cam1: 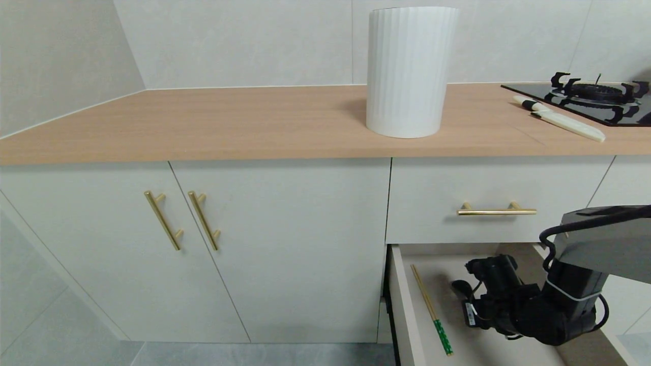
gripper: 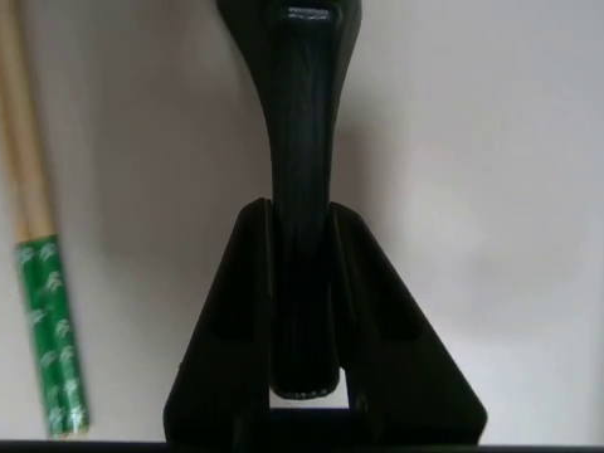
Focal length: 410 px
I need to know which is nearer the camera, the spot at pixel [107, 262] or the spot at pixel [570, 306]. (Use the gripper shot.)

The spot at pixel [107, 262].

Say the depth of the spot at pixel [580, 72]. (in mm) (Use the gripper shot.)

166 millimeters.

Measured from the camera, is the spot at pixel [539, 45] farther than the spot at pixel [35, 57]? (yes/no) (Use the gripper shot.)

Yes.

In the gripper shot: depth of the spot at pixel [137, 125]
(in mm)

148 millimeters.

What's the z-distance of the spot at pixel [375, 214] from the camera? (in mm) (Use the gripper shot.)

166 millimeters.

